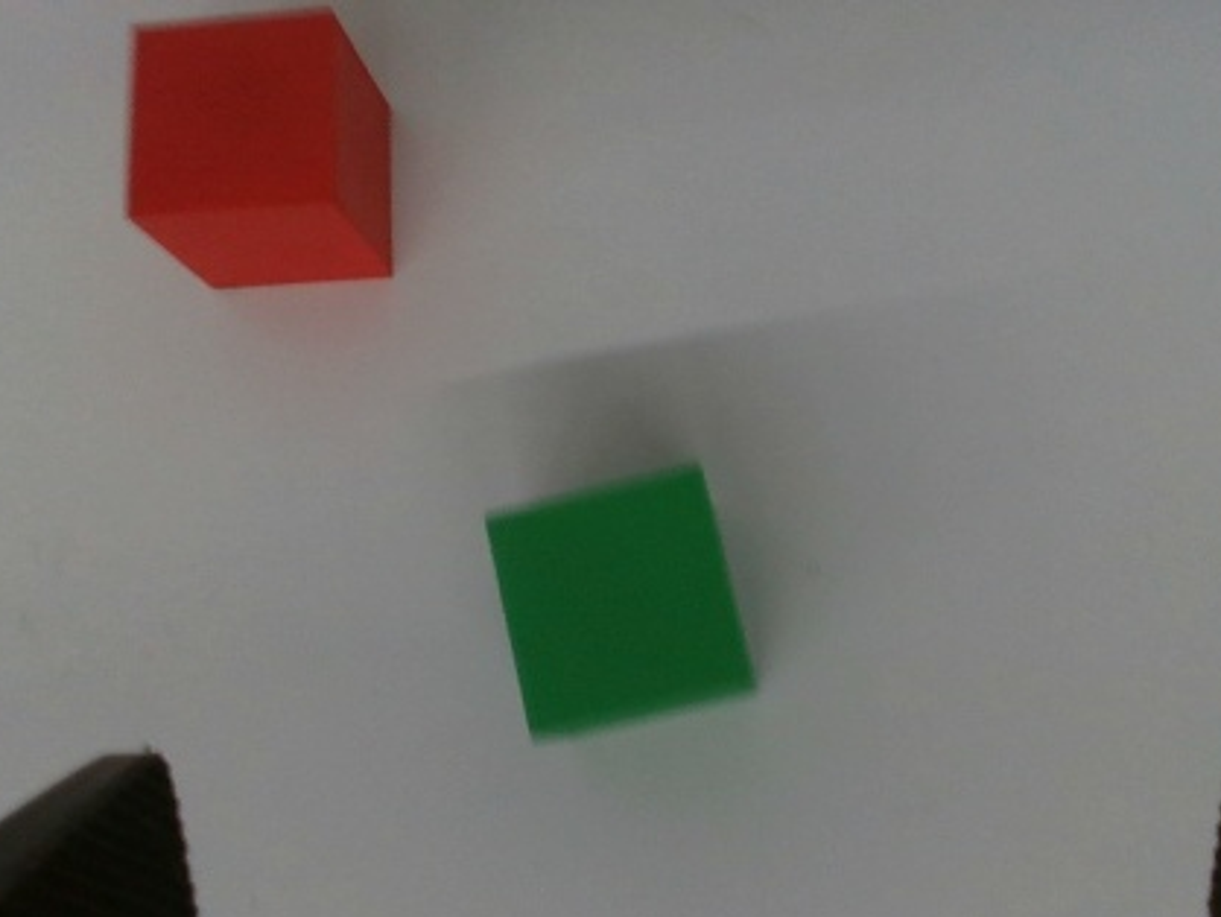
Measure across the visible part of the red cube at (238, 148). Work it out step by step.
True span ≈ 6.5 cm
Edges: (129, 148), (389, 148)
Span in pixels = 389 − 129 = 260 px
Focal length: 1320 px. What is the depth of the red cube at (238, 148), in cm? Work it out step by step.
Depth = focal length × true span ÷ span in pixels = 1320 × 6.5 ÷ 260 = 33.0 cm
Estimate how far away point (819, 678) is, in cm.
32.2
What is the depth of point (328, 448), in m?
0.345
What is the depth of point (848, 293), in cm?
34.0
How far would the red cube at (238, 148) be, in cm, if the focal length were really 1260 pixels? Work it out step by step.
Depth = focal length × true span ÷ span in pixels = 1260 × 6.5 ÷ 260 = 31.5 cm
